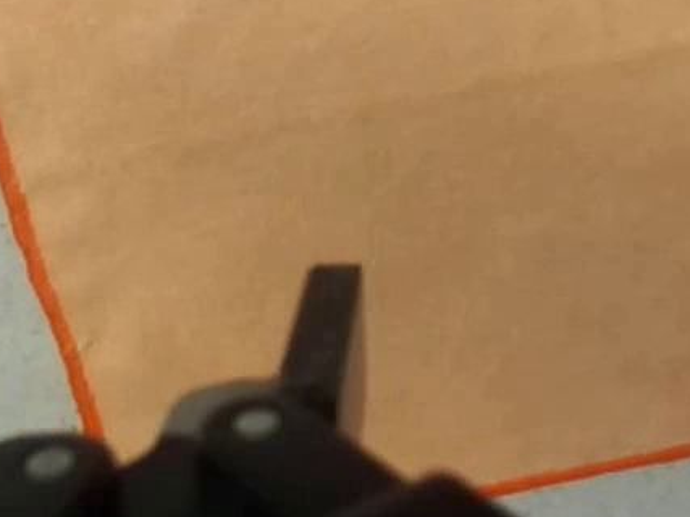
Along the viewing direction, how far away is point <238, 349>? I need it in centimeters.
37.3 centimeters
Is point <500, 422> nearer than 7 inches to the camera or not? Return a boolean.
False
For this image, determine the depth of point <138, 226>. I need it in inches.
13.9 inches
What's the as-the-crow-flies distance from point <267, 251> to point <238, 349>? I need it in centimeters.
3.5 centimeters
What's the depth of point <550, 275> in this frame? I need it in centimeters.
36.4 centimeters
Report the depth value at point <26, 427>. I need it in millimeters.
386 millimeters
